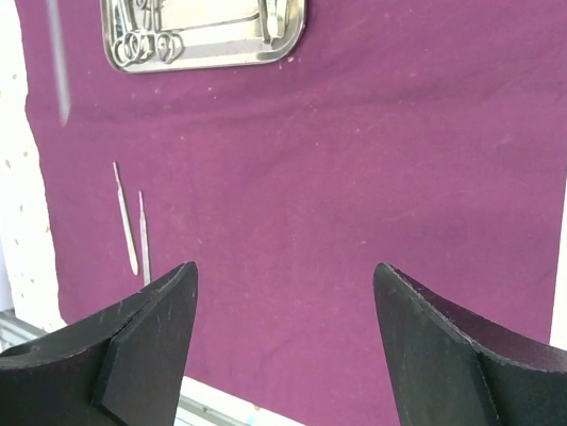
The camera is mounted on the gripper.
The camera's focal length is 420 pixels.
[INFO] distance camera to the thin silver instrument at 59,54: 512 mm
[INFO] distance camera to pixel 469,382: 70 mm
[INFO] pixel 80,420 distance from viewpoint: 66 mm
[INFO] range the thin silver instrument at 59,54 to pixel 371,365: 501 mm
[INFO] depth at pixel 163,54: 408 mm
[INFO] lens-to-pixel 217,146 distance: 396 mm
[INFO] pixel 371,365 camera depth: 347 mm
